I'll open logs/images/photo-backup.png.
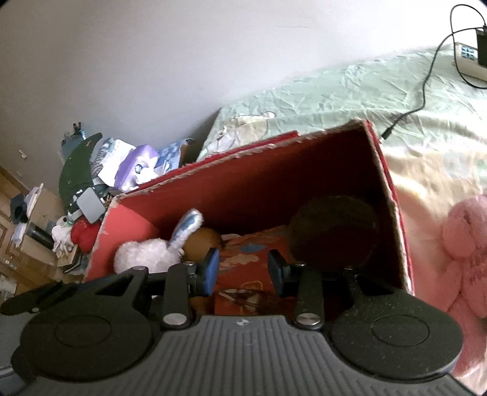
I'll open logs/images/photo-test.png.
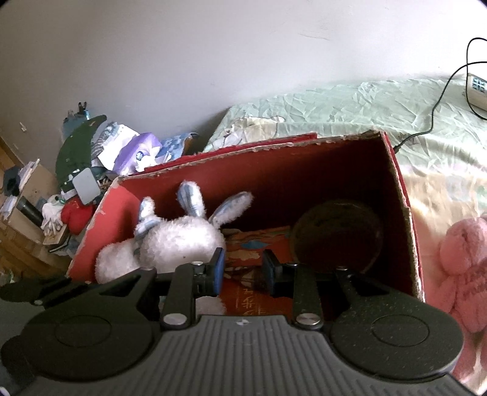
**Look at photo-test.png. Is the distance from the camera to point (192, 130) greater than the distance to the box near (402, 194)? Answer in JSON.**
{"result": true}

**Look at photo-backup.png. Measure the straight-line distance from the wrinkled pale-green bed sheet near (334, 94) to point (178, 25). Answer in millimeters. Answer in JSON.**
{"result_mm": 383}

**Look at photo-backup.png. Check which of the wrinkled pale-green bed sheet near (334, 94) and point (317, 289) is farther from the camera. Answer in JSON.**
{"result": "wrinkled pale-green bed sheet near (334, 94)"}

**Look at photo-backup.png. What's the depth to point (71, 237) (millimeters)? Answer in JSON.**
{"result_mm": 590}

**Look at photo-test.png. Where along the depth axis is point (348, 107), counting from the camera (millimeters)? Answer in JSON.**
{"result_mm": 384}

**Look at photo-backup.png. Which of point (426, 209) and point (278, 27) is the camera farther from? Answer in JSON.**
{"result": "point (278, 27)"}

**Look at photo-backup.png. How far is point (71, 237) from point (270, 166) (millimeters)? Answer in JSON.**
{"result_mm": 742}

